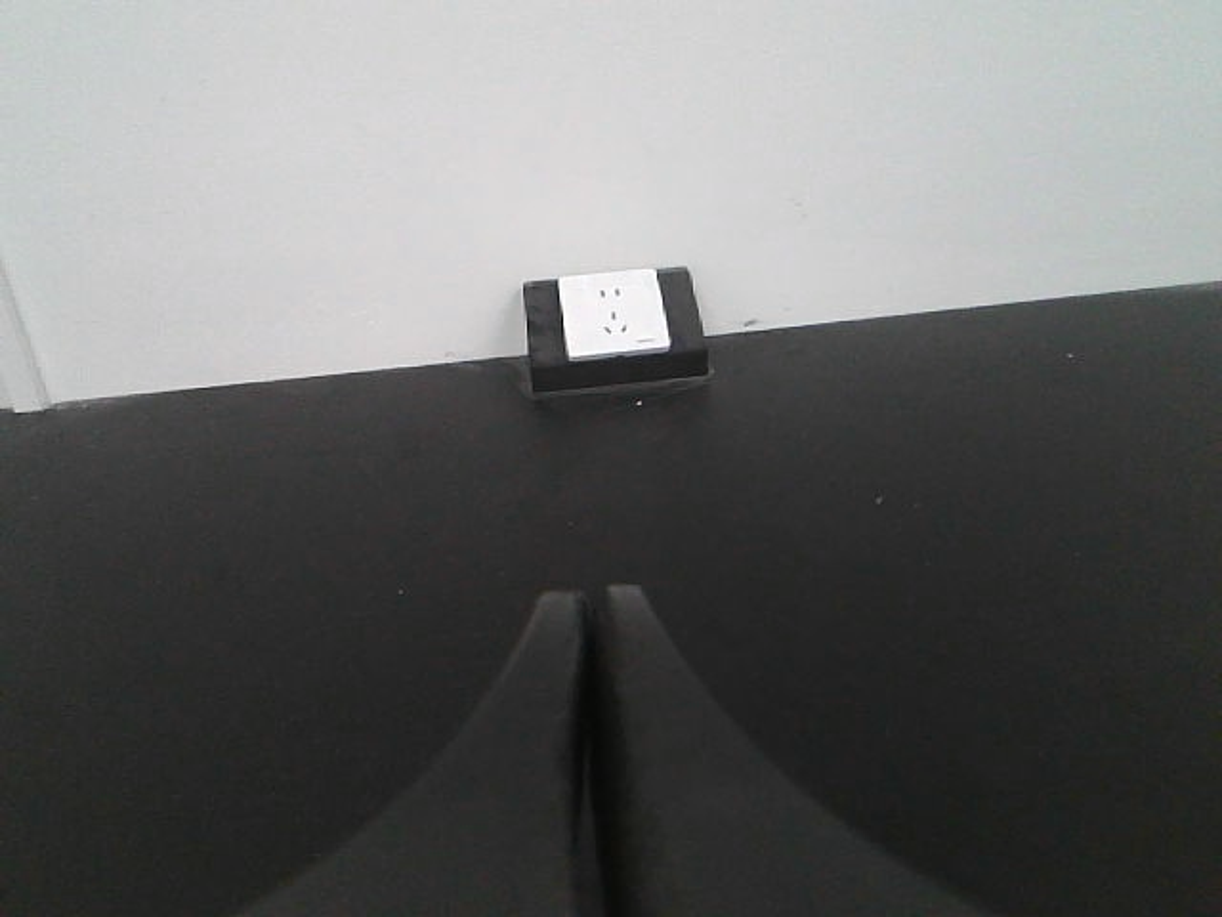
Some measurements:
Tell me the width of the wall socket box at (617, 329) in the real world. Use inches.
approximately 5.6 in

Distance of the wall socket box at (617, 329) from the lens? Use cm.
approximately 77.1 cm

